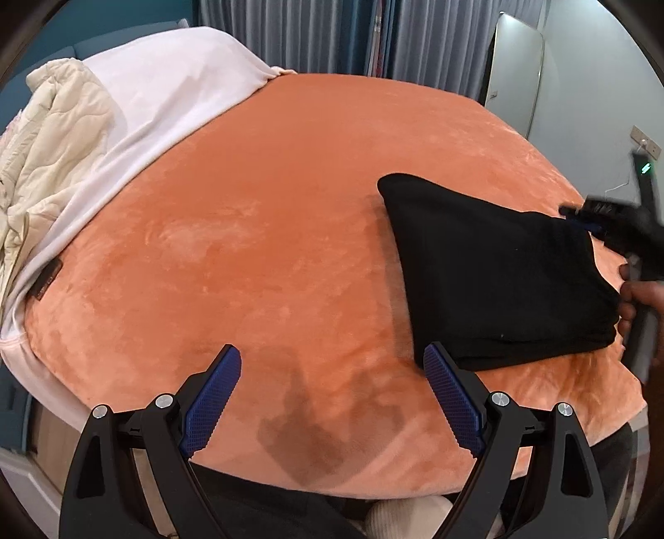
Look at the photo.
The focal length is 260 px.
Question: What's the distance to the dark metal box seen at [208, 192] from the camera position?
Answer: not in the image

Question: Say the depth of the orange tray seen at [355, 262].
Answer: no orange tray in this image

